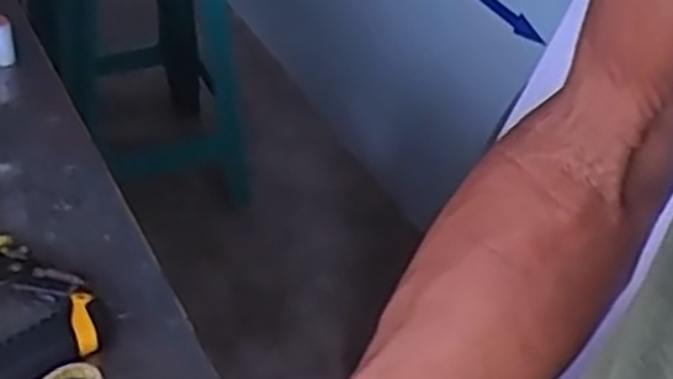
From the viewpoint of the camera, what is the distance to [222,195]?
6.406 feet

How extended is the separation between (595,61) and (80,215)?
1.513 feet

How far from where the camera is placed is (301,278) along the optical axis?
1752 mm

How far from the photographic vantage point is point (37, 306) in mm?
631

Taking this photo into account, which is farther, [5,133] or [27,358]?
[5,133]

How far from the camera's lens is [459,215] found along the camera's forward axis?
1.346 feet

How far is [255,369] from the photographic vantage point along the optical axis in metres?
1.596

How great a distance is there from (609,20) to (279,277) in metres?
1.436

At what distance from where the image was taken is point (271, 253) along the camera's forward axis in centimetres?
182.3

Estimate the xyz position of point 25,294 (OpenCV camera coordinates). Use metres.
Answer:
(-0.214, 0.072, 0.634)

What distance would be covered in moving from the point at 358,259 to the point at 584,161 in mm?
1583

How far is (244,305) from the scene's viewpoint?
5.494 feet

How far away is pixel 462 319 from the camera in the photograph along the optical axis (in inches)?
15.18

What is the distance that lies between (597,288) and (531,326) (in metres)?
0.039

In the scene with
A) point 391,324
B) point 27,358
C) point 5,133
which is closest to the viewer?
point 391,324

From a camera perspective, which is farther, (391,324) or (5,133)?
(5,133)

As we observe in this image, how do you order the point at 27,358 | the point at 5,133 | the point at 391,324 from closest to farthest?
1. the point at 391,324
2. the point at 27,358
3. the point at 5,133

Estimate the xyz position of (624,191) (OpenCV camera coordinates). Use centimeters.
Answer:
(12.4, 0.1, 39.8)

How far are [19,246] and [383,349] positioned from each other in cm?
37.1

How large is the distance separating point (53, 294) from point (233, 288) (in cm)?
107.5

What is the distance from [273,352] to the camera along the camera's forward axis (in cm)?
162.6

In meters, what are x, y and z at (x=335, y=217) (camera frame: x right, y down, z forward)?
(-0.001, 0.061, 2.010)
